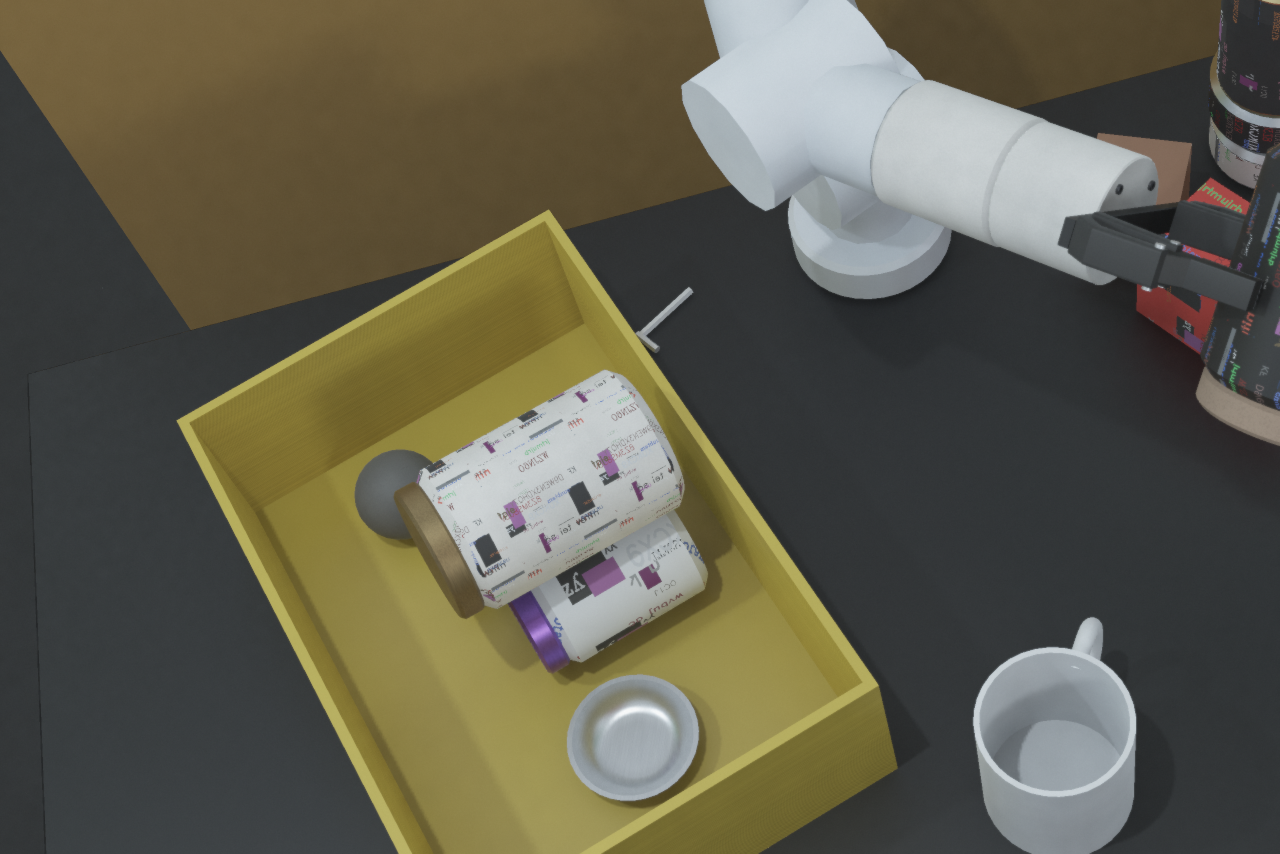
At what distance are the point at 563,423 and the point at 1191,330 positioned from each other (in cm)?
40.1

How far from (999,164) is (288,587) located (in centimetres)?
54.0

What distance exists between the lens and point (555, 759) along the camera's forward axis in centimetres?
125.1

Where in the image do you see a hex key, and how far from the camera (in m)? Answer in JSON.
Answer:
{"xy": [660, 319], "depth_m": 1.393}

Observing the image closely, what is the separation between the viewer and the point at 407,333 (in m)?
1.319

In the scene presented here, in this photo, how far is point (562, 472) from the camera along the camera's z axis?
1164 millimetres

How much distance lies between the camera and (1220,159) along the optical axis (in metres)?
1.362

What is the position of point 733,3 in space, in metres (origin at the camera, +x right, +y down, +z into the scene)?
(0.048, -0.216, 1.085)

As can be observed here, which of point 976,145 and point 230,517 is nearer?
point 976,145

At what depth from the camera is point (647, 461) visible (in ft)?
3.849

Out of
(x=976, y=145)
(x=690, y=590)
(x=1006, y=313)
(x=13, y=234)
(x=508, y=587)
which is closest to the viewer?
(x=976, y=145)

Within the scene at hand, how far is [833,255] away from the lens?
1355 millimetres

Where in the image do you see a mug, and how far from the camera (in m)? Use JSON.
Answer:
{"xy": [1057, 747], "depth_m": 1.196}

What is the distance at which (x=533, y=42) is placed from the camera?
1.737m

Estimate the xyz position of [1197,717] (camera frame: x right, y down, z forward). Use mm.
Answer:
(314, 163, 1194)

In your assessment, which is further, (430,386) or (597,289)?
(430,386)

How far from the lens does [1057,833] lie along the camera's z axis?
1133mm

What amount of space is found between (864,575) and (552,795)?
0.228 metres

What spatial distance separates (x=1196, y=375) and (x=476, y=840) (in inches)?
20.42
